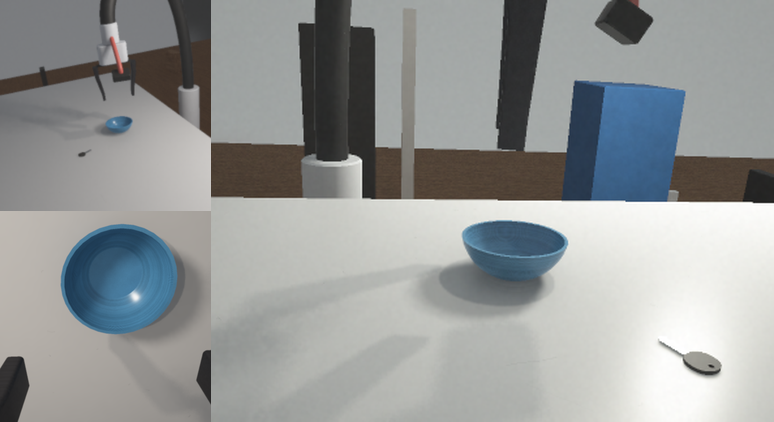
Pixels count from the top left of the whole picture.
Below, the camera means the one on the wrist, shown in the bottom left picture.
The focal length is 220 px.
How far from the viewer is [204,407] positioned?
320 mm

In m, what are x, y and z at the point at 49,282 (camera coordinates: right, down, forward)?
(-0.056, -0.034, 0.220)

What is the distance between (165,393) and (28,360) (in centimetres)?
18.1

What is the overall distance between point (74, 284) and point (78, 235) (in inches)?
1.71

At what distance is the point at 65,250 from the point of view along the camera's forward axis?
8.09 inches

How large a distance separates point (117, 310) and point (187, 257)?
82mm

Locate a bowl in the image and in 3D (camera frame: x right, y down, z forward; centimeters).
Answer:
(118, 278), at (1.3, -3.6, 21.8)

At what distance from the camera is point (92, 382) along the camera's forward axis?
28.8cm

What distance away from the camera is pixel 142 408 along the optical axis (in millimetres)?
316

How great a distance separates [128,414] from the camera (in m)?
0.321

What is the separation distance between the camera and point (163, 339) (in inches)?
10.23

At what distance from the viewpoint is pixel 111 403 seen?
0.308m

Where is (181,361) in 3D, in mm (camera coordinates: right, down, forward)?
(92, 55, 278)

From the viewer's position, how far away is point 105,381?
288 mm
